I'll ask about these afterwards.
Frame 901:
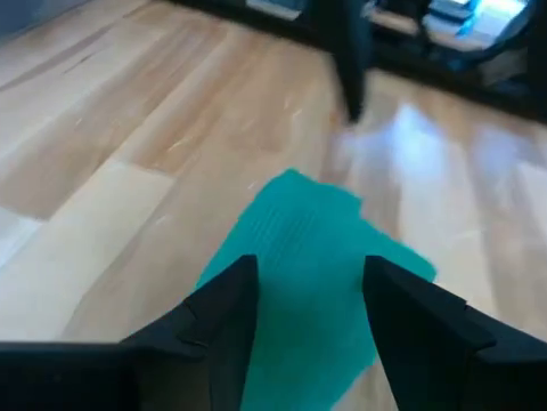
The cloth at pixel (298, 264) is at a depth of 13.0 cm.
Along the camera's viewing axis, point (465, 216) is 26.5 cm out.
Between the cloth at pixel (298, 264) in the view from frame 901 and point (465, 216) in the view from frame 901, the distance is 18.7 cm.
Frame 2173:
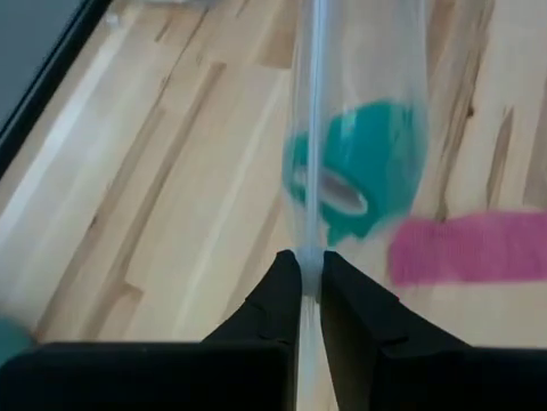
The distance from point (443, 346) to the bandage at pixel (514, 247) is 30.4 cm.
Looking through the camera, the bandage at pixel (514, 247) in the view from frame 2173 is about 30.6 cm away.
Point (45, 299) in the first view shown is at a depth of 15.6 cm.
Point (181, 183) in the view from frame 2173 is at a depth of 37.2 cm.
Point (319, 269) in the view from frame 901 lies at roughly 13.0 cm from the camera.
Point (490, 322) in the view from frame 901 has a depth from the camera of 6.6 cm.
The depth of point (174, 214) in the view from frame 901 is 20.6 cm.
